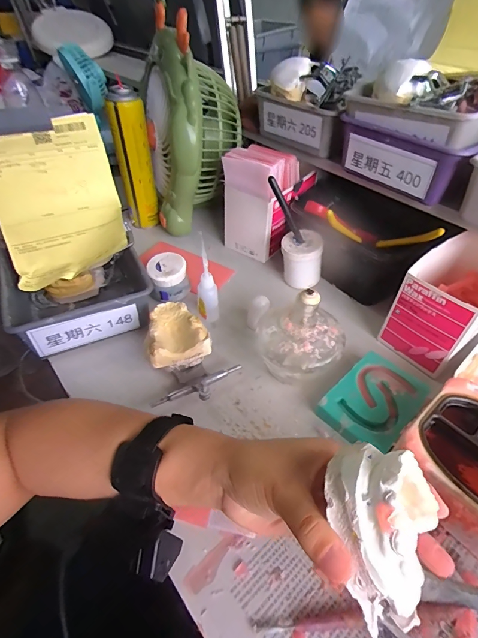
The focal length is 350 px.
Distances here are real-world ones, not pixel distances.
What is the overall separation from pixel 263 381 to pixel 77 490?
0.666 ft

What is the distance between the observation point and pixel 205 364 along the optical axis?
0.396m

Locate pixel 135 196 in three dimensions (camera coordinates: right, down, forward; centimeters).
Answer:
(-17.6, -20.8, 58.9)

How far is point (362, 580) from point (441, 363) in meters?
0.278

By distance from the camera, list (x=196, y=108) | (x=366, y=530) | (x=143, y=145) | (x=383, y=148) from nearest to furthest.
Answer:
(x=366, y=530), (x=383, y=148), (x=196, y=108), (x=143, y=145)

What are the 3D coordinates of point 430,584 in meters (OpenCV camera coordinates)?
(0.113, 0.156, 0.204)

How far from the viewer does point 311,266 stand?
1.570ft

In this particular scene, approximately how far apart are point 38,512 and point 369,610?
2.847 ft

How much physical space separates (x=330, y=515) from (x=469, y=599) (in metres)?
0.096

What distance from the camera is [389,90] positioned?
0.394 m

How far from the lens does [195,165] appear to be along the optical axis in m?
0.503

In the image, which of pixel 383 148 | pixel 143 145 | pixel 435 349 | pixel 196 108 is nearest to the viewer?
pixel 435 349

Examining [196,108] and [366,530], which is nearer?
[366,530]

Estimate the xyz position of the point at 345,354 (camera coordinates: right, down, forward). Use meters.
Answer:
(0.124, 0.041, 0.404)

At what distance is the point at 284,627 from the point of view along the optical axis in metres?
0.243

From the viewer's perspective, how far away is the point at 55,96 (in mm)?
1129

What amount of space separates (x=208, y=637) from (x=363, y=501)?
16.4 cm

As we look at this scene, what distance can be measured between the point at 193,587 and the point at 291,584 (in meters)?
0.074

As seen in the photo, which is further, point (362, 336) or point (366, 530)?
point (362, 336)

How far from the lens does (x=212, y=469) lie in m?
0.240

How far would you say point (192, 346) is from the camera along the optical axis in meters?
0.365

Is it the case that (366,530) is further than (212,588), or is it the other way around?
(212,588)

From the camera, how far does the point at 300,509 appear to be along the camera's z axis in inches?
7.33
